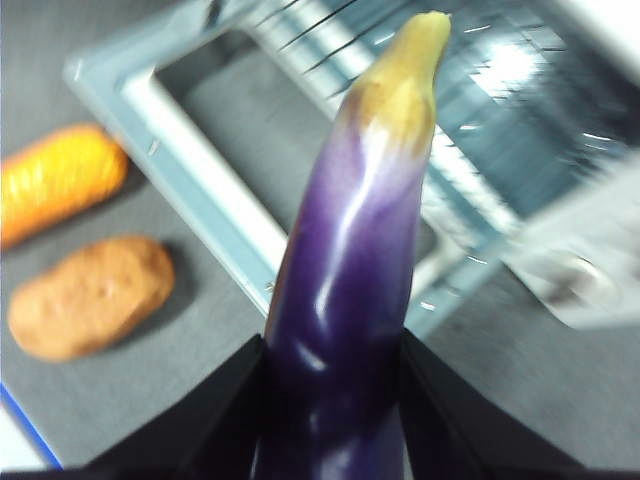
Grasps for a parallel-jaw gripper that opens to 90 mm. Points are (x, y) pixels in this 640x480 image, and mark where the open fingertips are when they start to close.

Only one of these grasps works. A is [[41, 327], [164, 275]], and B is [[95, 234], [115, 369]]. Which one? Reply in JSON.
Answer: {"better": "B", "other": "too_narrow"}

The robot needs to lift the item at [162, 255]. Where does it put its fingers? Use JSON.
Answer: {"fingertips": [[69, 254], [141, 348]]}

